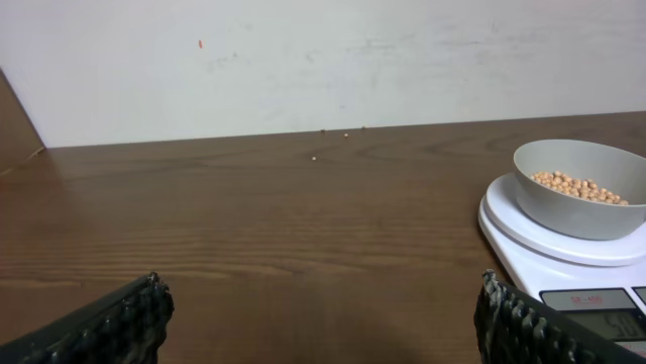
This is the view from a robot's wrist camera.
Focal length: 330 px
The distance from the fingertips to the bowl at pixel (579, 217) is 26 centimetres.
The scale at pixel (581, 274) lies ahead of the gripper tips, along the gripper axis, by 14 centimetres.
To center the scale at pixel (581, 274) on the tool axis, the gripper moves 21 centimetres right and 11 centimetres down.
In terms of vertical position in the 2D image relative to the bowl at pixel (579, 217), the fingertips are further down.
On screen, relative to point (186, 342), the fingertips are higher.
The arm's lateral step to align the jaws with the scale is 21 centimetres right.
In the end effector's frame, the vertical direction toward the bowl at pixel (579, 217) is down.
